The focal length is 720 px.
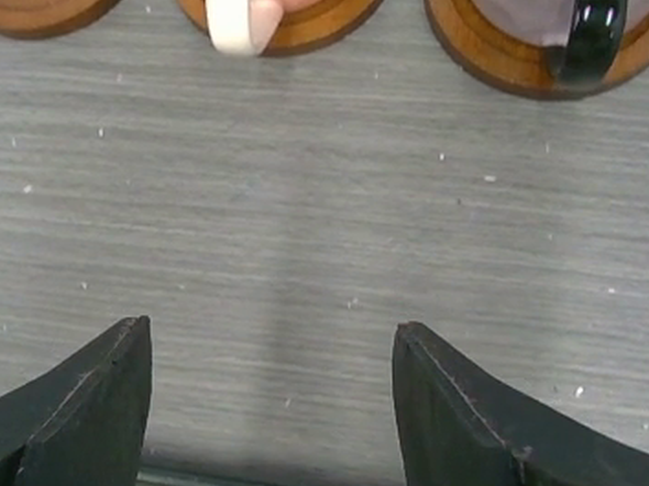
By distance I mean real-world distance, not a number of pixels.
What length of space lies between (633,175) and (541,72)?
0.055 metres

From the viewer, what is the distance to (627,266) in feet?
0.949

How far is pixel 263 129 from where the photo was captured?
1.035 ft

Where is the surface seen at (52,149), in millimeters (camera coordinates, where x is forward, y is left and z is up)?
(323, 125, 43)

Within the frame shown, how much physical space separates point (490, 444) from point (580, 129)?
244 millimetres

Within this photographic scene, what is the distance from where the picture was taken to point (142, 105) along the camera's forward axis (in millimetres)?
323

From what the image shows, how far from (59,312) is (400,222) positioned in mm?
152

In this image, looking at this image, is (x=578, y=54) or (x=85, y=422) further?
(x=578, y=54)

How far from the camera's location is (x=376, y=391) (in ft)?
0.946

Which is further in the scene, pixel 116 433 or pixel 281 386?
pixel 281 386

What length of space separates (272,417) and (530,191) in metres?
0.139

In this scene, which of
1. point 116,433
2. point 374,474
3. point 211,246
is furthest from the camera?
point 211,246

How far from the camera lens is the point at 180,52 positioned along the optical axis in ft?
1.073

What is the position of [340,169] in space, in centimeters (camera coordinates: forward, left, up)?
(30.9, -0.6, 3.1)

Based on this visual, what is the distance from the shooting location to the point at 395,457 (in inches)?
11.12

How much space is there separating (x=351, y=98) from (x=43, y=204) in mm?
146

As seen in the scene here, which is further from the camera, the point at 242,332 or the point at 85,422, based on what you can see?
the point at 242,332

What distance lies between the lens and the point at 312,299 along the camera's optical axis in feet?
0.978

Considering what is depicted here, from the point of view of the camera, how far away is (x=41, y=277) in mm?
311

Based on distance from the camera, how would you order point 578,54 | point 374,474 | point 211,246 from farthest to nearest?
point 211,246
point 374,474
point 578,54

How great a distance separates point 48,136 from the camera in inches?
12.78

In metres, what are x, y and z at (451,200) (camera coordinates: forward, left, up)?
(0.301, -0.052, 0.017)

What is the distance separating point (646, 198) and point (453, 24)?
0.344 feet
